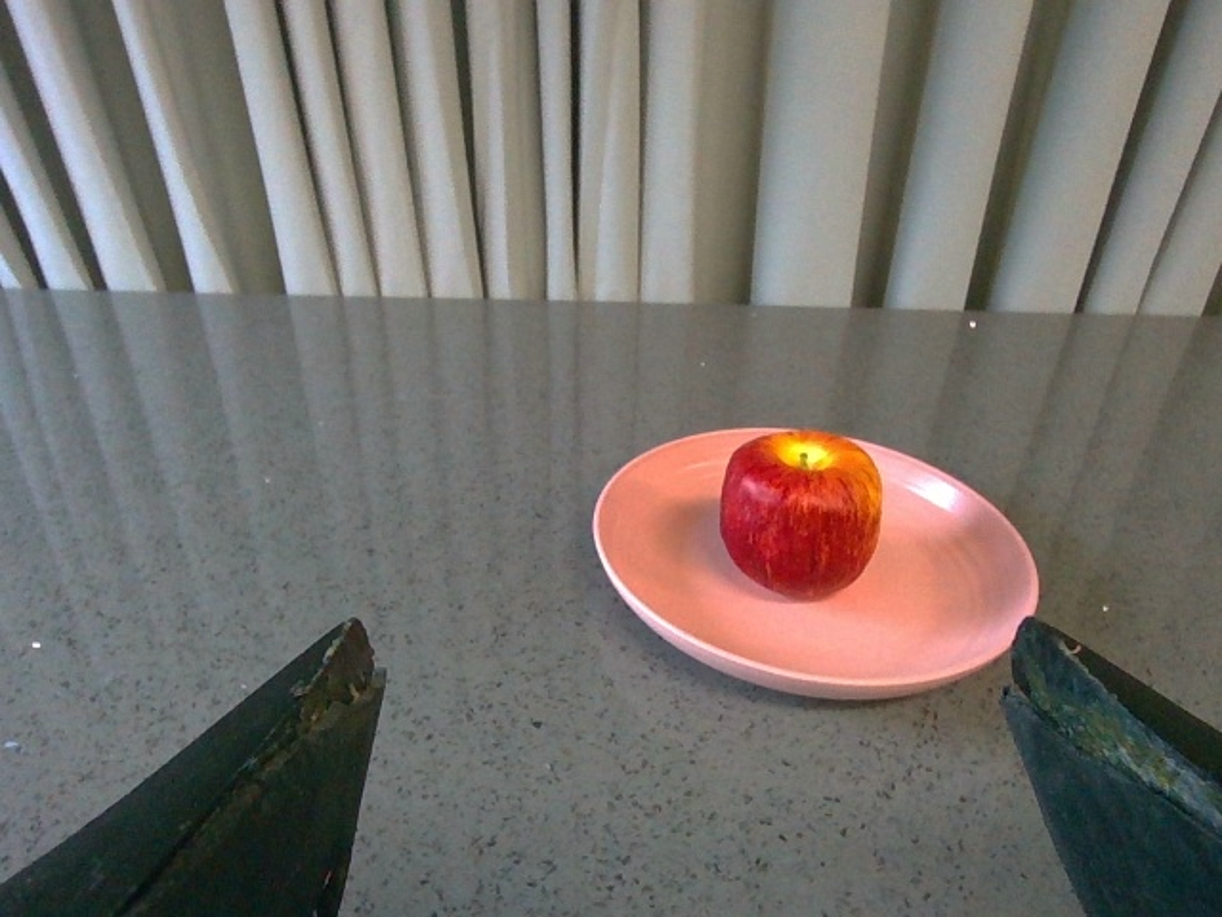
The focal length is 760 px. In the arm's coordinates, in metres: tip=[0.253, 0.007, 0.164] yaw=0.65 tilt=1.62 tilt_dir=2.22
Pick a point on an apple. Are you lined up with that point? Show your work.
Apple: at (800, 511)
Spot straight below the gripper: below the picture
Error right in the picture ≈ 0.070 m
Error up in the picture ≈ 0.179 m
Picture right, in the arm's axes = (cos(yaw), sin(yaw)) = (cos(0.65), sin(0.65)) = (0.796, 0.605)
Picture up, in the arm's axes = (-sin(yaw), cos(yaw)) = (-0.605, 0.796)
Move = error right × picture right + error up × picture up = 0.070 × (0.796, 0.605) + 0.179 × (-0.605, 0.796) = (-0.053, 0.185) m
Goal = tip + move = (0.253, 0.007) + (-0.053, 0.185) = (0.200, 0.192) m
Length of the move = √((-0.053)² + 0.185²) = 0.192 m
Lined up (within 0.02 m)? 0.192 ≥ 0.02, so no
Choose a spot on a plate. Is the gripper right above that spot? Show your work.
Plate: at (948, 608)
Spot straight below the gripper: below the picture
Error right in the picture ≈ 0.144 m
Error up in the picture ≈ 0.186 m
Picture right, in the arm's axes = (cos(yaw), sin(yaw)) = (cos(0.65), sin(0.65)) = (0.796, 0.605)
Picture up, in the arm's axes = (-sin(yaw), cos(yaw)) = (-0.605, 0.796)
Move = error right × picture right + error up × picture up = 0.144 × (0.796, 0.605) + 0.186 × (-0.605, 0.796) = (0.002, 0.235) m
Goal = tip + move = (0.253, 0.007) + (0.002, 0.235) = (0.255, 0.242) m
Length of the move = √(0.002² + 0.235²) = 0.235 m
Lined up (within 0.02 m)? 0.235 ≥ 0.02, so no
